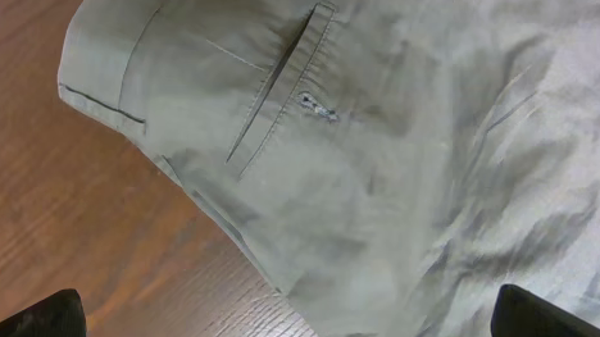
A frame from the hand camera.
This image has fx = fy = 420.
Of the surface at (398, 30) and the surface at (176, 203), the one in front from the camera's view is the surface at (398, 30).
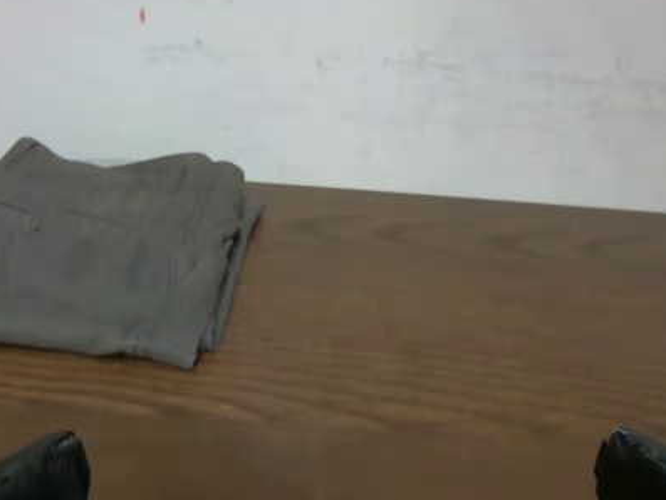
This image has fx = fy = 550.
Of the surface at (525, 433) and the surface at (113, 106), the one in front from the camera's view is the surface at (525, 433).
